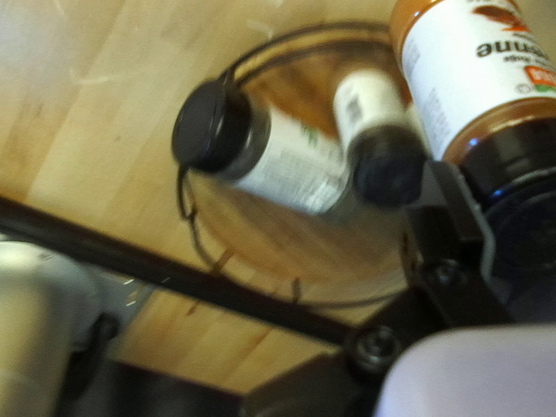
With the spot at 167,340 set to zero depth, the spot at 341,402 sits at -49 cm.
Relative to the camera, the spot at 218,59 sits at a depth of 39 cm.
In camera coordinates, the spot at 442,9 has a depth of 20 cm.
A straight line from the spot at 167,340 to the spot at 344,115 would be 35 cm long.
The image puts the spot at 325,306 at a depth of 55 cm.
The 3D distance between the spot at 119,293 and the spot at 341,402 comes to 45 cm.
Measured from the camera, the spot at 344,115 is 33 cm away.
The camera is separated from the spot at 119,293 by 52 cm.
